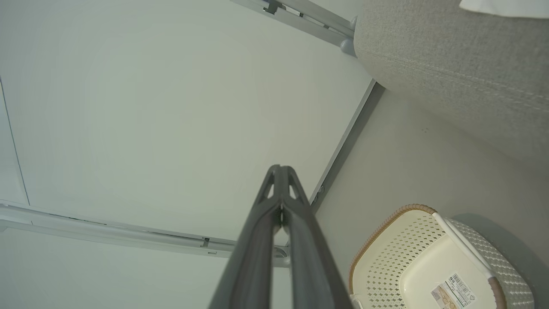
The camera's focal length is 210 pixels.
distance from camera to the spot at [62, 141] = 71.4 cm.
depth to the spot at [434, 173] = 51.5 cm.
measured depth of the spot at [504, 226] = 35.8 cm.
camera-to-spot at [382, 162] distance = 69.6 cm.
which farther the spot at [149, 129] vs the spot at [219, 184] = The spot at [219, 184].
the spot at [43, 67] depth estimate = 58.4 cm.
